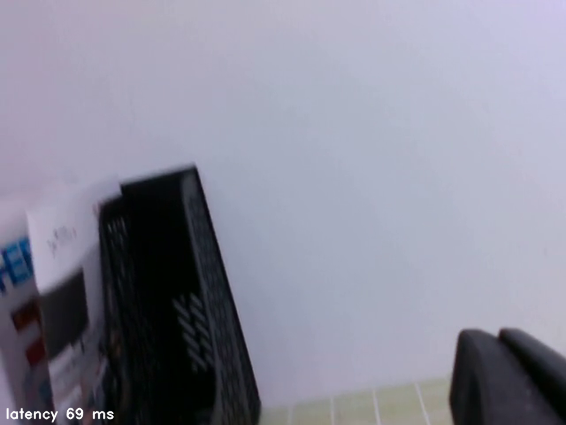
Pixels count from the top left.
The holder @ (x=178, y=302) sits 58 cm from the camera.
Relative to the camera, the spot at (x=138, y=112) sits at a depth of 54 cm.
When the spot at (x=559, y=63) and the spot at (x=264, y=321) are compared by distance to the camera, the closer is the spot at (x=559, y=63).
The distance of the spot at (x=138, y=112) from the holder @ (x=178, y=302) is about 21 cm.
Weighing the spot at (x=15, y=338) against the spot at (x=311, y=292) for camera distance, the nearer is the spot at (x=15, y=338).
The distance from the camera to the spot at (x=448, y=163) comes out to 53 cm.
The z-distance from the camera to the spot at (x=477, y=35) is 50 cm.
